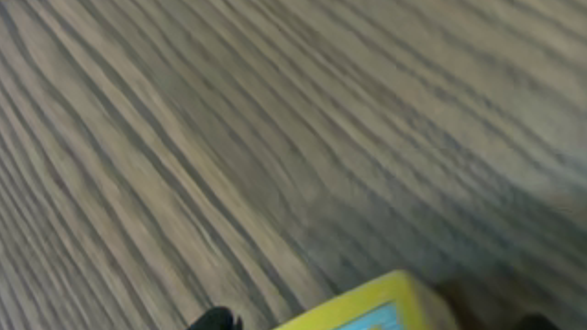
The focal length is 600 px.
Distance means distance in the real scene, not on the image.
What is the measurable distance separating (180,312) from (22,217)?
58 mm

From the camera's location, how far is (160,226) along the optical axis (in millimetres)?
150

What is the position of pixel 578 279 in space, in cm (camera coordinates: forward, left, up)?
(10.4, -5.2, -2.1)

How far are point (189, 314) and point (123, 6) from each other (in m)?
0.099

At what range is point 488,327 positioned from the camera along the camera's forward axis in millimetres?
109

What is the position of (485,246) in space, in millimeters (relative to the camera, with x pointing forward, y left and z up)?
(114, -38, -16)

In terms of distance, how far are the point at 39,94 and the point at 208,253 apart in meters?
0.082

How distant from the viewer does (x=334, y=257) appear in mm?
127

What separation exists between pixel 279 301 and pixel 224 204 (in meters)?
0.028

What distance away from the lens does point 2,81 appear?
0.197m

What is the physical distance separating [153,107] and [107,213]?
0.097ft

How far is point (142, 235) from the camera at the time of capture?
0.151 m

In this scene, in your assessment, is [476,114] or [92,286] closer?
[476,114]

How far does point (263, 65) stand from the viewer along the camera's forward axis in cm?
15.5

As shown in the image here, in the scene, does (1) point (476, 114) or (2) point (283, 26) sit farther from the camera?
(2) point (283, 26)

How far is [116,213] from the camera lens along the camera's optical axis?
0.516ft

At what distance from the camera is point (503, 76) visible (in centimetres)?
12.5

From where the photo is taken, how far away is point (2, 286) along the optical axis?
0.164 m

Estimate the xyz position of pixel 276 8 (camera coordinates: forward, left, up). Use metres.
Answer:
(0.161, 0.004, 0.042)

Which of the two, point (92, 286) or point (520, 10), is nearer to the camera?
point (520, 10)

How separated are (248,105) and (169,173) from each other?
26 millimetres
